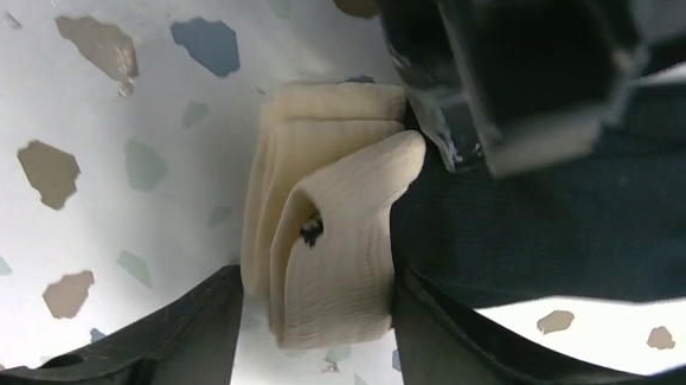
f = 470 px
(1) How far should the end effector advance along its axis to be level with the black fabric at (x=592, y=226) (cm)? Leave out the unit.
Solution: 1.6
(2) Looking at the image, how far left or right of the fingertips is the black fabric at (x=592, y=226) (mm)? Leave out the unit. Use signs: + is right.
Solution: 95
